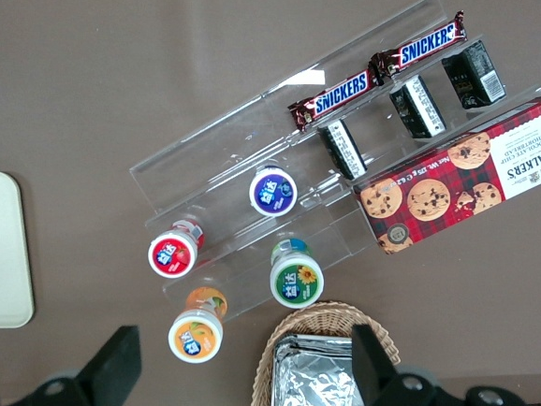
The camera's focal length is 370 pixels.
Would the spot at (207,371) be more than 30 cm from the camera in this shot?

Yes.

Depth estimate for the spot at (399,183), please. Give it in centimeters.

Estimated at 39.2 cm.

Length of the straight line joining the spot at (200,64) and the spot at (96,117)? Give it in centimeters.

Around 17.4 cm, point to point.

